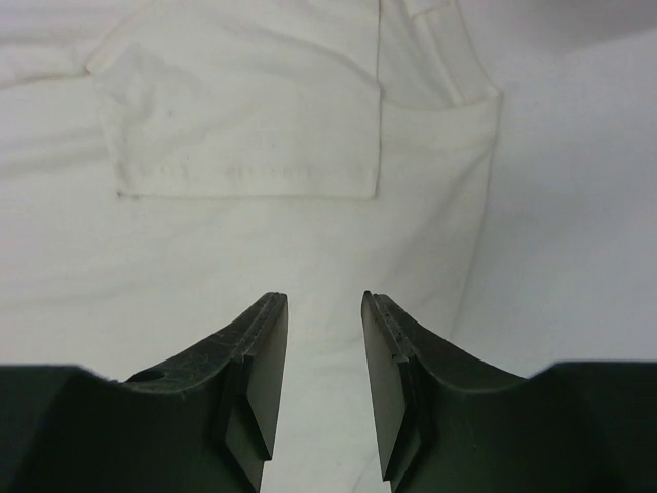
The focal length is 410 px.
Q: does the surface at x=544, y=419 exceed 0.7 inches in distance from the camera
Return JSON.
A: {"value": true}
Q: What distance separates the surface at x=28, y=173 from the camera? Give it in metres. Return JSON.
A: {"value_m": 0.290}
